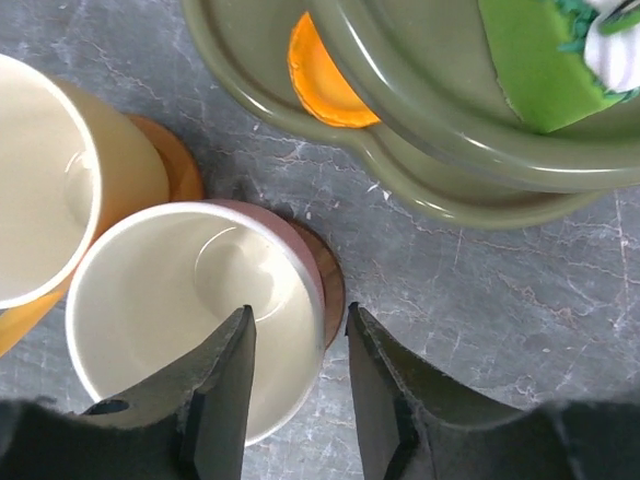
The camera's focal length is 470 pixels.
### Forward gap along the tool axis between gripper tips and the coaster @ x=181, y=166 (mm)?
111 millimetres along the approach axis.

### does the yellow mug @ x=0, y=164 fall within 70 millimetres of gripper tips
No

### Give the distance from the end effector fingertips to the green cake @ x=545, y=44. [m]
0.096 metres in a straight line.

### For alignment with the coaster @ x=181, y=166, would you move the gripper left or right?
Left, I think.

